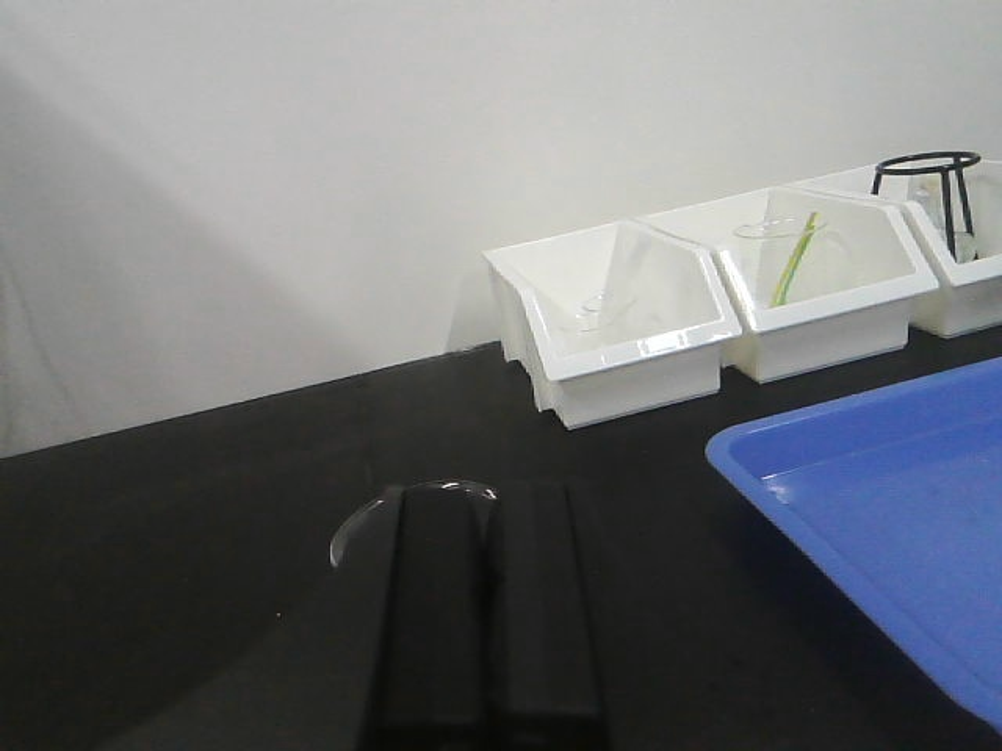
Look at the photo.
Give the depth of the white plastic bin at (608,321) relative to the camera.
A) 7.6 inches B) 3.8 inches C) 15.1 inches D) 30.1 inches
D
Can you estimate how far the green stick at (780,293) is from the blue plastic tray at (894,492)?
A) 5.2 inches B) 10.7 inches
B
